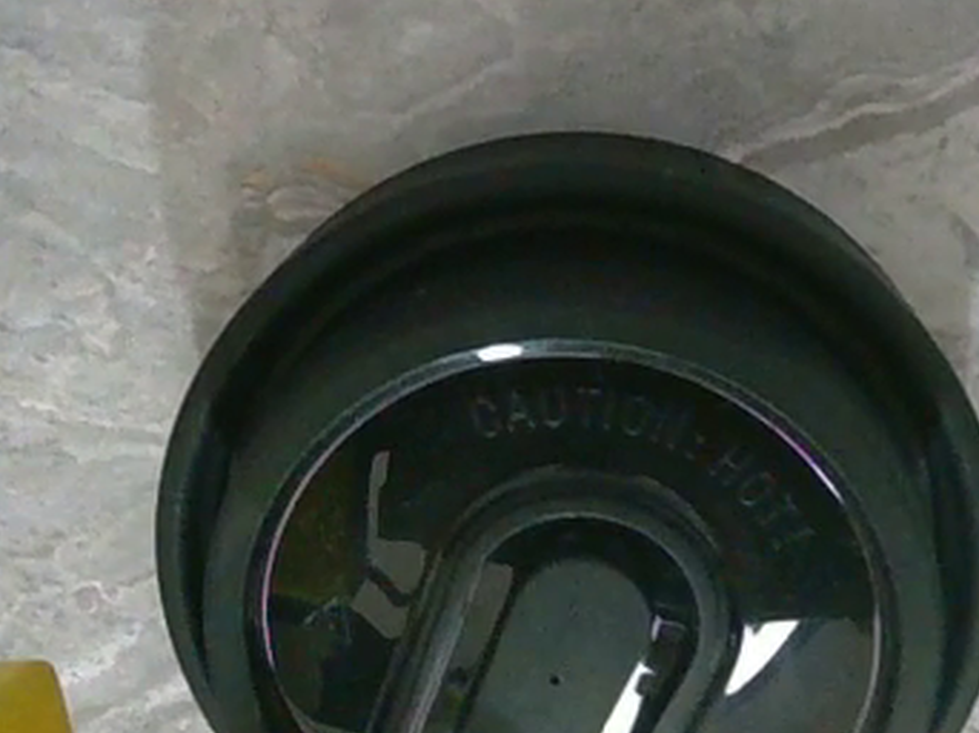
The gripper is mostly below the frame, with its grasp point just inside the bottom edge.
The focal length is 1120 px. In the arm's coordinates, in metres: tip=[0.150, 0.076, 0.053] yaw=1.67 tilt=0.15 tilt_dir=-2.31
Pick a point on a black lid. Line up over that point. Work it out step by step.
Black lid: pixel (582, 542)
Spot straight below the gripper: (562, 625)
Error right in the image ~ 0.002 m
Error up in the image ~ 0.008 m
Image right, in the arm's axes = (cos(yaw), sin(yaw)) = (cos(1.67), sin(1.67)) = (-0.099, 0.995)
Image up, in the arm's axes = (-sin(yaw), cos(yaw)) = (-0.995, -0.099)
Move = error right * image right + error up * image up = 0.002 * (-0.099, 0.995) + 0.008 * (-0.995, -0.099) = (-0.008, 0.001) m
Target = tip + move = (0.150, 0.076) + (-0.008, 0.001) = (0.142, 0.077) m
Length of the move = sqrt((-0.008)**2 + 0.001**2) = 0.008 m
Lined up before moving (within 0.02 m)? 0.008 < 0.02, so yes
